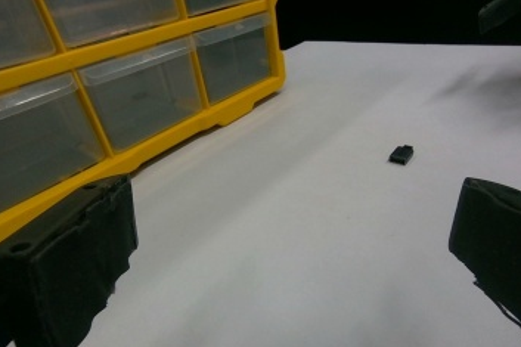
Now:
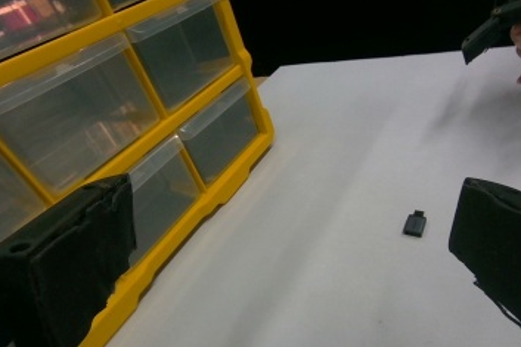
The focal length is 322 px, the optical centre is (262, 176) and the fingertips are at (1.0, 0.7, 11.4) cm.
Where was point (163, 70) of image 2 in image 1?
out of view
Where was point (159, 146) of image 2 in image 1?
[171, 41]
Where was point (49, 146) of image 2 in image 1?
out of view
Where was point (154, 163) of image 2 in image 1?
[164, 53]
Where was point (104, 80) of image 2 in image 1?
out of view
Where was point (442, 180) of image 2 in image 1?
[436, 128]
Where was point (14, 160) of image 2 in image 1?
out of view
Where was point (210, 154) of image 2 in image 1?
[219, 74]
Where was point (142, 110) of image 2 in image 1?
[165, 3]
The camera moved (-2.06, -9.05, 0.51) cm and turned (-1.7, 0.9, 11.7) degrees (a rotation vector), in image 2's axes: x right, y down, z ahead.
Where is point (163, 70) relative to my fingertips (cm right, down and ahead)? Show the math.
Match in image 1: out of view, so can't triangulate
Estimated depth ~ 29.7 cm
Right of the camera ~ -9.3 cm
Down from the camera ~ -9.9 cm
Offset = (right, down, depth) - fingertips = (-9.3, -9.9, 29.7) - (1.0, 0.7, 11.4) = (-10.3, -10.6, 18.3) cm
Between the fingers? no
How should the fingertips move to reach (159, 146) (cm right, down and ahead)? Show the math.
Match in image 1: (171, 41)
Lens distortion: small
Without the rotation = (171, 41) rotated by (1.7, -0.9, -11.7) degrees = (137, 51)
Parallax in y = 51 - 146 = -95 px
Pixels from centre = 51 - 176 = -125 px
Depth = (focal length * move down - pixels from centre * move ahead) / parallax = (322 * (-9.05) - (-125) * 0.51) / (-95) = (-2914.1 - (-63.75)) / (-95) = -2850.35 / (-95) = 30.0 cm
Right of the camera = (x - centre x) * depth / focal length = (159 - 262) * 30.0 / 322 = -9.6 cm
Down from the camera = (y - centre y) * depth / focal length = (146 - 176) * 30.0 / 322 = -2.8 cm
Offset = (right, down, depth) - fingertips = (-9.6, -2.8, 30.0) - (1.0, 0.7, 11.4) = (-10.6, -3.5, 18.6) cm
Between the fingers? no
